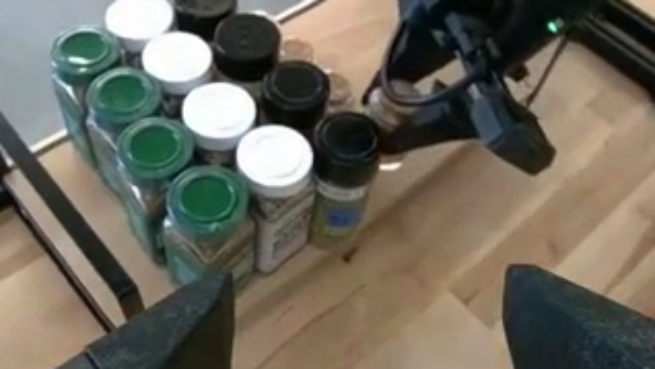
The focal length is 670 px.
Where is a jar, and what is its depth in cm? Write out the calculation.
Location: (277, 157)
Opposite edges: (251, 200), (313, 197)
Span in pixels = sqrt((313 - 251)**2 + (200 - 197)**2) = 62 px
Actual span ~ 3.9 cm
Depth = focal length * actual span / span in pixels = 670 * 3.9 / 62 = 42.1 cm
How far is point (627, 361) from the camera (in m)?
0.071
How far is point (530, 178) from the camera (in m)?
0.593
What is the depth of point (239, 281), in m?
0.438
